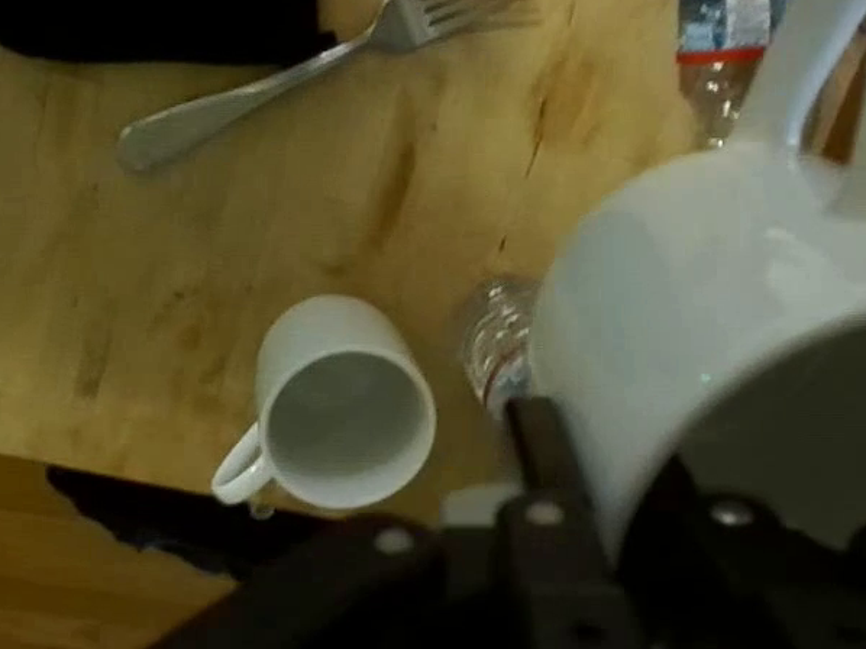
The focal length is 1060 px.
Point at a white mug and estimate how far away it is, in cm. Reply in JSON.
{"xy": [341, 436], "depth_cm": 54.9}
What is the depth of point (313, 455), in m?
0.53
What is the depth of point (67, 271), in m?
0.54
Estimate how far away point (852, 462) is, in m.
0.20
